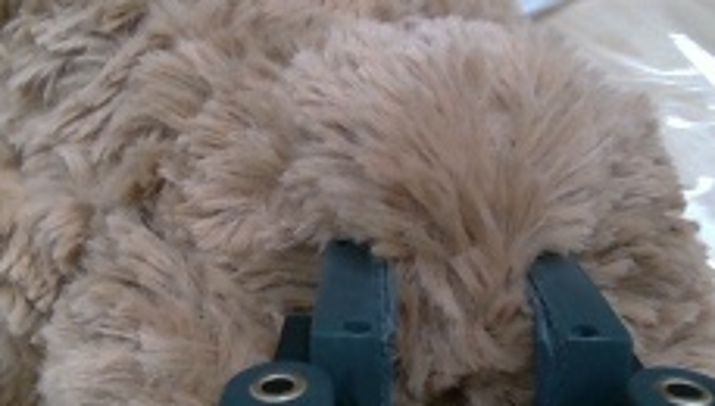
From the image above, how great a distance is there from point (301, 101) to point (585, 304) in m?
0.05

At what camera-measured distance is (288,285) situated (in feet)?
0.32

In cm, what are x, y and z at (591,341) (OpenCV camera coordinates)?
(2.6, 1.6, 7.4)

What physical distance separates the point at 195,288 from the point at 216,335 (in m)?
0.01

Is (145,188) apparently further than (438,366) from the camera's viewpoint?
Yes

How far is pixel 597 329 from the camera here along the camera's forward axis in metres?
0.08

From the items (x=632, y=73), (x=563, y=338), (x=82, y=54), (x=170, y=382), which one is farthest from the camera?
(x=632, y=73)

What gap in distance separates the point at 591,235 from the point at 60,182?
0.11m

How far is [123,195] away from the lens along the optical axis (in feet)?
0.42

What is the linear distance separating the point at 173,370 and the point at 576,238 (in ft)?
0.20

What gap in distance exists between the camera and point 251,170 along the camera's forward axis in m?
0.11

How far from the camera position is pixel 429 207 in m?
0.09

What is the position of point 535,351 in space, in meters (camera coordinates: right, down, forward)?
(0.022, 0.019, 0.083)

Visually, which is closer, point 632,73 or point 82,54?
point 82,54

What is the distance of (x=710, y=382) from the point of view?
0.231 feet

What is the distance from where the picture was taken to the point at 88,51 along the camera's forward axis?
15.7cm

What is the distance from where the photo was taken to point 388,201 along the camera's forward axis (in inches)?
3.71

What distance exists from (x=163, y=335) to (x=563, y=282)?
5.9 cm

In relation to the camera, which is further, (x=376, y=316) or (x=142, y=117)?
(x=142, y=117)

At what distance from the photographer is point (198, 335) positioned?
10.1cm

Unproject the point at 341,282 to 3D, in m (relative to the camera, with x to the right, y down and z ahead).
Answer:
(-0.002, 0.010, 0.087)

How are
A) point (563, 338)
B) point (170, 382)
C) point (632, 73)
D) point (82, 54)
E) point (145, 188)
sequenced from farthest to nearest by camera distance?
1. point (632, 73)
2. point (82, 54)
3. point (145, 188)
4. point (170, 382)
5. point (563, 338)
